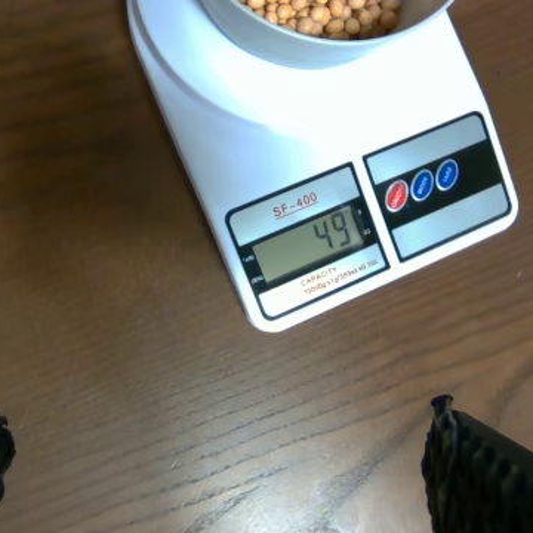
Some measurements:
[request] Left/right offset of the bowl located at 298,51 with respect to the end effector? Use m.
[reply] right by 0.029 metres
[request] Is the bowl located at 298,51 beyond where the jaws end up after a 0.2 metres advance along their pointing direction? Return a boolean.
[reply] false
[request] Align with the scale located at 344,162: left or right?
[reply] right
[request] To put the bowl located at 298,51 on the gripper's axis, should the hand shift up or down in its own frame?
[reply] up
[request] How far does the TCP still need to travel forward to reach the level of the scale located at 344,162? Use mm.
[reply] 157 millimetres
